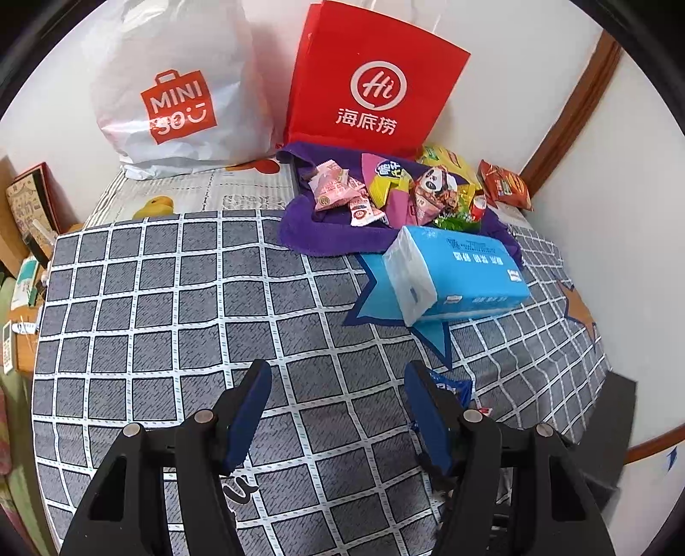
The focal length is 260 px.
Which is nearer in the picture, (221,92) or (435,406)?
(435,406)

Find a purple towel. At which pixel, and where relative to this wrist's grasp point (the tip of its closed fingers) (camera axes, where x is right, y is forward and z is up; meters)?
(308, 239), offset (-0.027, 0.114, 0.090)

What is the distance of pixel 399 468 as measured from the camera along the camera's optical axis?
0.533 ft

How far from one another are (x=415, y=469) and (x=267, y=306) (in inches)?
7.13

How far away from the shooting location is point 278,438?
0.516 ft

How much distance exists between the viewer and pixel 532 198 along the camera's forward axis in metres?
0.605

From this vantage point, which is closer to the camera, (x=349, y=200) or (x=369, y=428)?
(x=369, y=428)

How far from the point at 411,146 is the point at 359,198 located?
7.59 inches

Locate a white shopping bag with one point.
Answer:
(171,86)

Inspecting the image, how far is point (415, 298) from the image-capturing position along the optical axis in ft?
0.758

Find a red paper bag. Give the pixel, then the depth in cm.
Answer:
(372, 81), 28.0 cm

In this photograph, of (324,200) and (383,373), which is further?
(324,200)

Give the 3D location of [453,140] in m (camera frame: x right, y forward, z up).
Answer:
(0.269, 0.489, 0.367)

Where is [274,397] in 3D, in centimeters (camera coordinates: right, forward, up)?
(-4.6, 17.6, -7.2)

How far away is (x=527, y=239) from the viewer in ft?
1.460

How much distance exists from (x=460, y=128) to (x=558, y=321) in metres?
0.459

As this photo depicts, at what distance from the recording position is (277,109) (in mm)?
364

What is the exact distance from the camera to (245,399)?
0.275 ft

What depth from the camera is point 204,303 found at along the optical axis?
0.203 meters
